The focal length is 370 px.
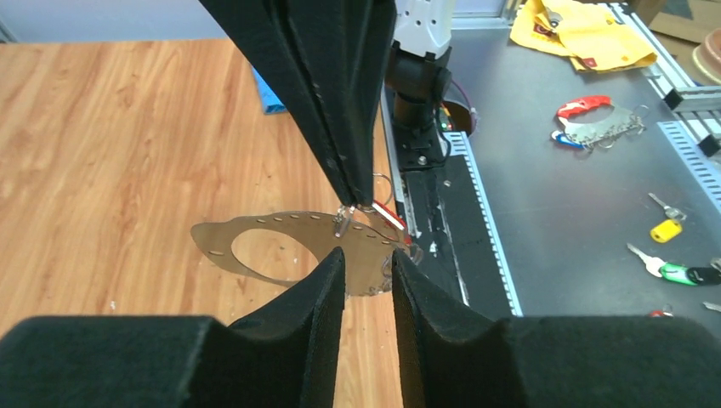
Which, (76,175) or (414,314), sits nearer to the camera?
(414,314)

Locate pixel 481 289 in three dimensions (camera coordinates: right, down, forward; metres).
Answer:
(0.141, 0.100, 0.451)

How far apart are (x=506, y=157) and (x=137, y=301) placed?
21.30 inches

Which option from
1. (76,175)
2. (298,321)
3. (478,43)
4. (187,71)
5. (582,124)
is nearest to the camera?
(298,321)

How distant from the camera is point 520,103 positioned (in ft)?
2.079

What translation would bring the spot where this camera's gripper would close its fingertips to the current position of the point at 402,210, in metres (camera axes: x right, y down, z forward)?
(0.050, -0.015, 0.363)

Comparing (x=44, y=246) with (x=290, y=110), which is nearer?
(x=290, y=110)

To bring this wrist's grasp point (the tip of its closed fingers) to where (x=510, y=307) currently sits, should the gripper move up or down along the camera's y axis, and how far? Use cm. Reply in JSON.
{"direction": "down", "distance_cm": 10.1}

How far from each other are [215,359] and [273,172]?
0.521 metres

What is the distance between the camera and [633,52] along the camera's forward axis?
0.682 meters

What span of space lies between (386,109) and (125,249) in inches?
16.87

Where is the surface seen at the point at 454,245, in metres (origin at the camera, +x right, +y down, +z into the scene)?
(0.114, 0.049, 0.481)

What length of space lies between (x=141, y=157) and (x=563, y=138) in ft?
2.148

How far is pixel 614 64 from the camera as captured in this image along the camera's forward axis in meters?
0.674

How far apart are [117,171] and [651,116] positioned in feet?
2.849

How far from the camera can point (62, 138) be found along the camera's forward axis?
564 mm

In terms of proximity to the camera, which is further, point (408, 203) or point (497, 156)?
point (497, 156)

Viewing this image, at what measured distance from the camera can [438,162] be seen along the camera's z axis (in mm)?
549

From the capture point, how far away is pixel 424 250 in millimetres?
480

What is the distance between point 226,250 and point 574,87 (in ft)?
2.123

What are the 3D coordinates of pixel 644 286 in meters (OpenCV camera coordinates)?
(0.352, 0.100, 0.460)

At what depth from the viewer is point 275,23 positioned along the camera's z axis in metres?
0.094

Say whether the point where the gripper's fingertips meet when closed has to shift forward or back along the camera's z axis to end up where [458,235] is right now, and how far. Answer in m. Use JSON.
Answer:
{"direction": "forward", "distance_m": 0.340}

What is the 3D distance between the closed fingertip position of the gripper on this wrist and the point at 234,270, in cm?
35.5

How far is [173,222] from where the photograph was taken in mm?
492

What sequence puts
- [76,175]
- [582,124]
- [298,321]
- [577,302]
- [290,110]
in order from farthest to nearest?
[582,124]
[76,175]
[577,302]
[290,110]
[298,321]

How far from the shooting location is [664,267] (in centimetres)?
47.1
